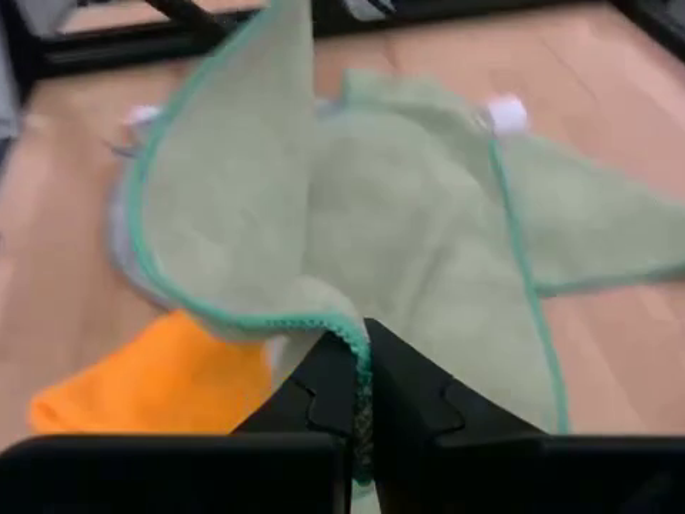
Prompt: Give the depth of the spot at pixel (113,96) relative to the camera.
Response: Estimated at 509mm.

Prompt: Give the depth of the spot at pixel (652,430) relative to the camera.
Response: Estimated at 289mm.

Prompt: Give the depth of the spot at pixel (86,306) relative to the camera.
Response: Estimated at 339mm.

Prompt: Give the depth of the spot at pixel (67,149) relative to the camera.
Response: Estimated at 453mm.

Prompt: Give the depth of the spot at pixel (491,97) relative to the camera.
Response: Estimated at 493mm.

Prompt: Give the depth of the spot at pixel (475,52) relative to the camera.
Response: Estimated at 548mm.

